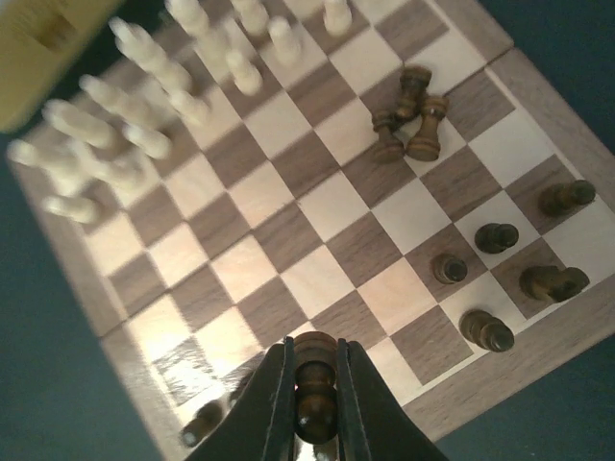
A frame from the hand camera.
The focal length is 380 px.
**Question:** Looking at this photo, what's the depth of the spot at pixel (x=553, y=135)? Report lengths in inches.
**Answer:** 7.4 inches

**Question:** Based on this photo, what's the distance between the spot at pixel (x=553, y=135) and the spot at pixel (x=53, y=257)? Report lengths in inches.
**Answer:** 12.6 inches

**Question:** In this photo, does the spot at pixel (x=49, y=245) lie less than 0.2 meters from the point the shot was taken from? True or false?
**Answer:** false

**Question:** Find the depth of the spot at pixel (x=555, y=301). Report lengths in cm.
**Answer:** 15.5 centimeters

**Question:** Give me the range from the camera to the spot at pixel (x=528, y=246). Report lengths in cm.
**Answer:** 18.7 centimeters

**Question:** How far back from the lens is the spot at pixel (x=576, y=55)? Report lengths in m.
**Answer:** 0.213 meters

